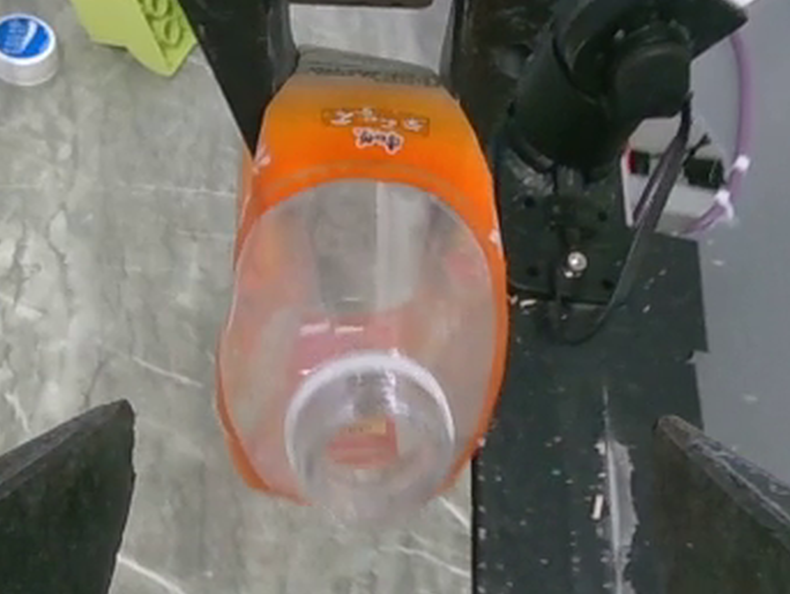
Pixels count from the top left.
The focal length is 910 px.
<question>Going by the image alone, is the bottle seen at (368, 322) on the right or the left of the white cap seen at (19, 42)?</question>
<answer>right</answer>
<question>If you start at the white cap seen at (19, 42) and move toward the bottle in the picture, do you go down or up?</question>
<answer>down</answer>
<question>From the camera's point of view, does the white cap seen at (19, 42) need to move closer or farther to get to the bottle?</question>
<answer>closer</answer>
